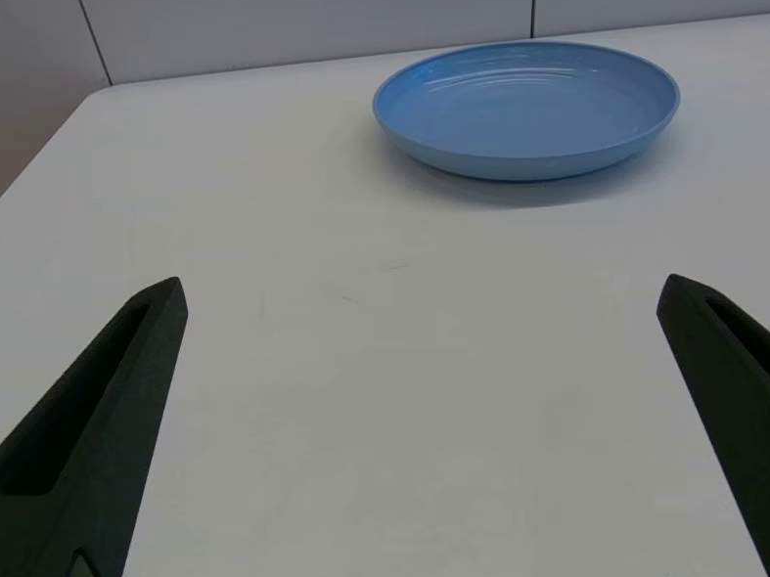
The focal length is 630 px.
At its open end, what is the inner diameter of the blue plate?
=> Roughly 189 millimeters.
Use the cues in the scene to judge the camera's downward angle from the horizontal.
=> Roughly 38 deg.
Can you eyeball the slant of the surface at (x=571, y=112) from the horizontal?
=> Roughly 1 deg.
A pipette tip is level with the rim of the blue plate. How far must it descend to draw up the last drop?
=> Roughly 21 millimeters.
